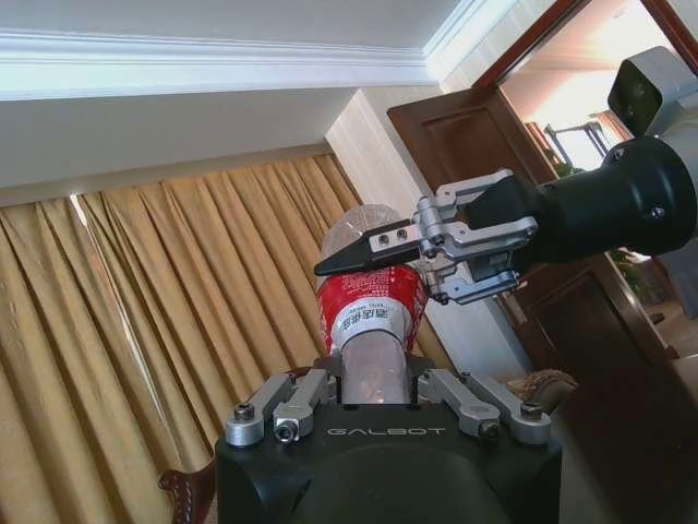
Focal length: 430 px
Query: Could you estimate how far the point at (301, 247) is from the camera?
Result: Roughly 277 cm.
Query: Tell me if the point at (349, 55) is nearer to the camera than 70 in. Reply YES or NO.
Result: NO
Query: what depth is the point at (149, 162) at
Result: Roughly 210 cm.
